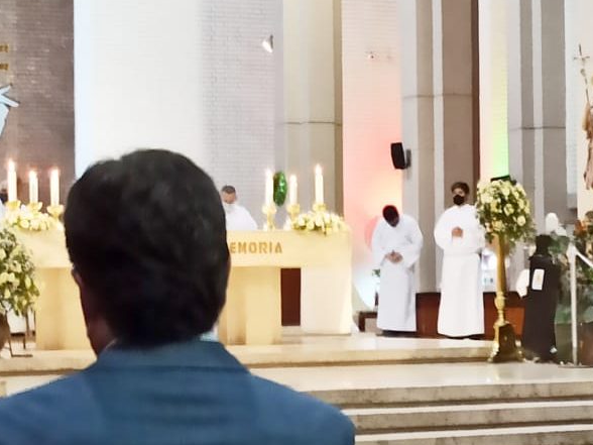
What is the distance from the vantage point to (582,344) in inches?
409

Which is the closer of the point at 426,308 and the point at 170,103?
the point at 426,308

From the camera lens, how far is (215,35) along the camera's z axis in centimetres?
1918

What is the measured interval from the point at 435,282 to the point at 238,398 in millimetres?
15651

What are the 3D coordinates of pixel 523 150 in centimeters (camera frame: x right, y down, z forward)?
(278, -88, 1727)

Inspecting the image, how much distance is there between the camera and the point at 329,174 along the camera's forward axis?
1708 centimetres

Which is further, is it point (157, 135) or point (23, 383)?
point (157, 135)

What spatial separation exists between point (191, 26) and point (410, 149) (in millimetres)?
3744

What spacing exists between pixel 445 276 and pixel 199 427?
13.7 m

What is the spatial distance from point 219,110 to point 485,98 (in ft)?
11.8

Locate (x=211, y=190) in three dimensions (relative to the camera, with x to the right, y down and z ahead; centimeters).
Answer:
(-10, -4, 165)

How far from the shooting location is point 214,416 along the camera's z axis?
5.00 ft

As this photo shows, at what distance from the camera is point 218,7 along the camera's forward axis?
1922cm

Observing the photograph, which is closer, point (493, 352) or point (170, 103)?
point (493, 352)

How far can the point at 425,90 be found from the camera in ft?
56.3

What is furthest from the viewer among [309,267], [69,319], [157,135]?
[157,135]

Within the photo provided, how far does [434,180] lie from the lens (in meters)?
17.1

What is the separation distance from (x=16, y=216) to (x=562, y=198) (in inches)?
343

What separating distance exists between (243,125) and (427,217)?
3.32 m

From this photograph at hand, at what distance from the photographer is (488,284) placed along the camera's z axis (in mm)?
17113

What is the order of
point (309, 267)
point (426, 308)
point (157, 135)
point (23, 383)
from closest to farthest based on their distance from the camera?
point (23, 383) < point (309, 267) < point (426, 308) < point (157, 135)

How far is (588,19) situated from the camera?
1270cm

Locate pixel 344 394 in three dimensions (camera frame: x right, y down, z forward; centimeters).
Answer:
(28, 100, 822)
